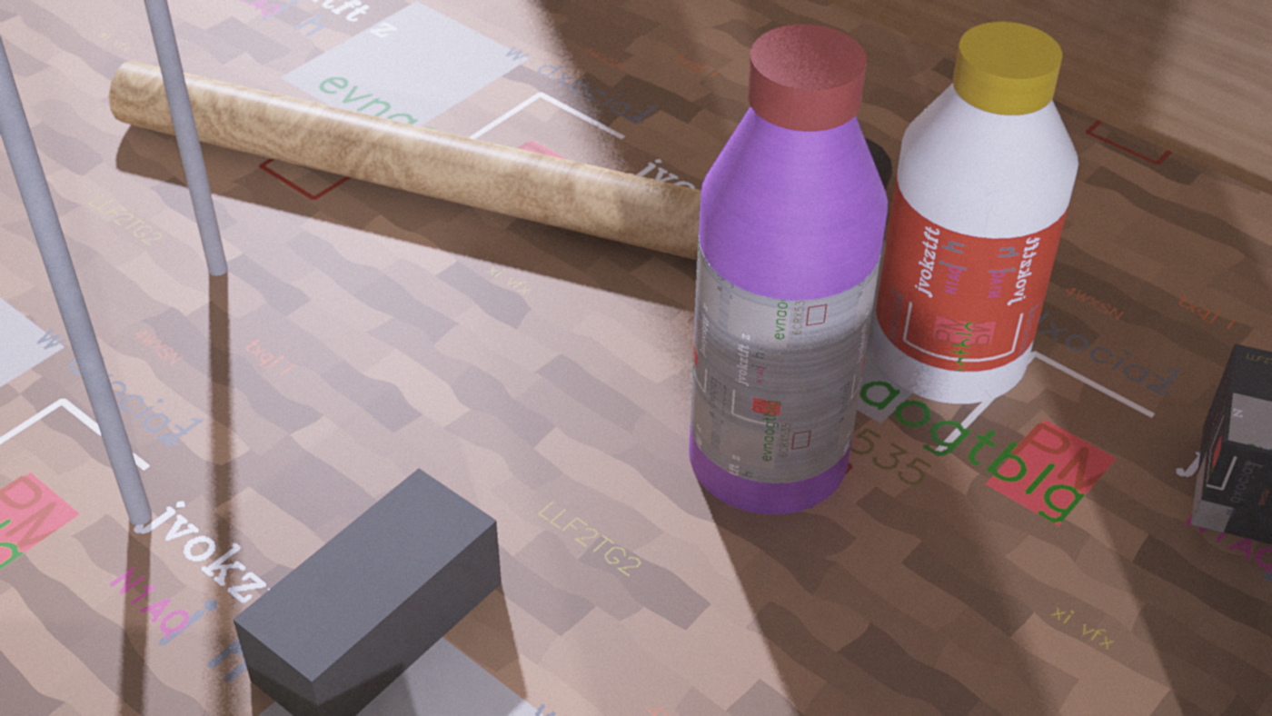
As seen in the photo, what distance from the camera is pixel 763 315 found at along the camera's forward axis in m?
0.441

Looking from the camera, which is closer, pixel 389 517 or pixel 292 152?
pixel 389 517

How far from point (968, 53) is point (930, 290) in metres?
0.078

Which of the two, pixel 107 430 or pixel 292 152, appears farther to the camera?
pixel 292 152

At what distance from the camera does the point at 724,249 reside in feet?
1.426

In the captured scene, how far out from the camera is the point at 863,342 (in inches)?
18.35

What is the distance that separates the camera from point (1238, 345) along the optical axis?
0.499 metres

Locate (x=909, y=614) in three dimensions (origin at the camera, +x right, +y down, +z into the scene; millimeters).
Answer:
(82, 76, 472)

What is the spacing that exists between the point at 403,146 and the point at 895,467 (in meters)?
0.221

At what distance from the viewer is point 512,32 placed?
0.693 meters

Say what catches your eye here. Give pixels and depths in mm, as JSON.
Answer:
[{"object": "bottle", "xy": [786, 279], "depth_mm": 430}]

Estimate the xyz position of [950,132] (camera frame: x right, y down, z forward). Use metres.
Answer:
(0.095, -0.068, 0.477)

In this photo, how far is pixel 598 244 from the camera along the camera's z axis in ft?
1.941

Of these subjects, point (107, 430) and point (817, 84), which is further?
point (107, 430)

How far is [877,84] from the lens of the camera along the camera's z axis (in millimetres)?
667

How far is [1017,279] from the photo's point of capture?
49.8 centimetres

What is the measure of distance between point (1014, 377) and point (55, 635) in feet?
1.034

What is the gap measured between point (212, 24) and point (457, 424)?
270 millimetres
